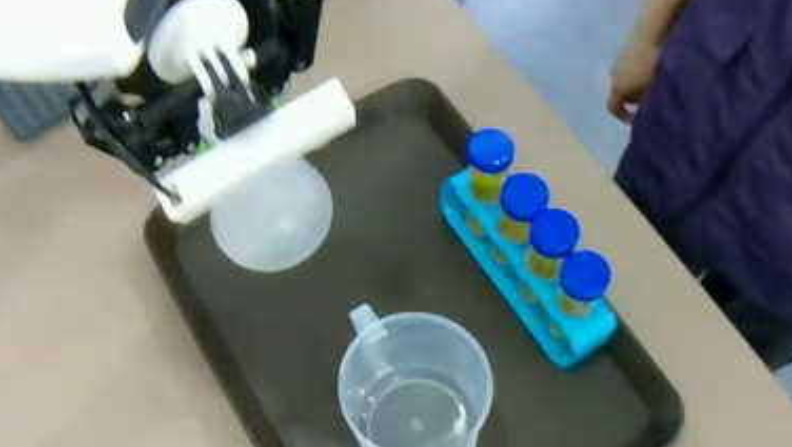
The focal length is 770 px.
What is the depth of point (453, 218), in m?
0.630
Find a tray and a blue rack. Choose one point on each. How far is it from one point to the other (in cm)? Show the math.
Tray: at (567, 435), depth: about 57.8 cm
Blue rack: at (567, 340), depth: about 55.5 cm
Gap across the image: about 7.4 cm
Depth gap = 57.8 - 55.5 = 2.3 cm
Total distance = sqrt(gap across the image^2 + depth gap^2) = sqrt(7.4^2 + 2.3^2) = 7.7 cm
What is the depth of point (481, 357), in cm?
47.4
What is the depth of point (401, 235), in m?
0.632
